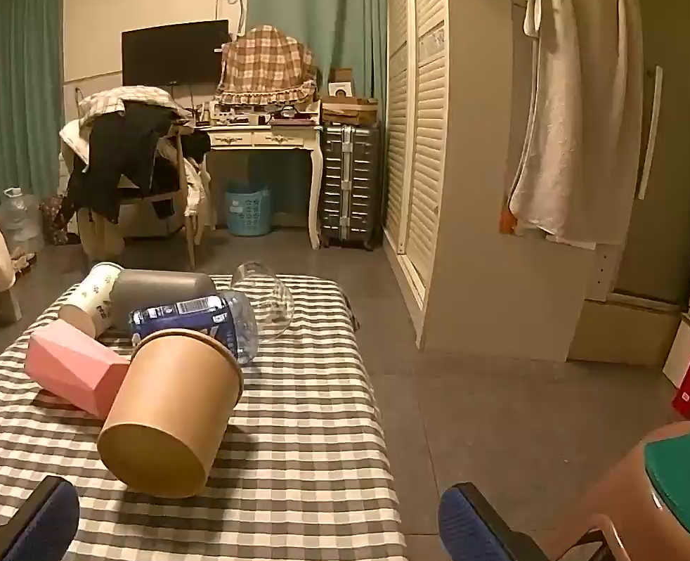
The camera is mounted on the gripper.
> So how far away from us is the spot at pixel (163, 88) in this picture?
approx. 2.52 metres
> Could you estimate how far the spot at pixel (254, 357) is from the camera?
approx. 0.41 metres
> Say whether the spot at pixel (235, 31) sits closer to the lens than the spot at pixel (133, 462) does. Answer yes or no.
no
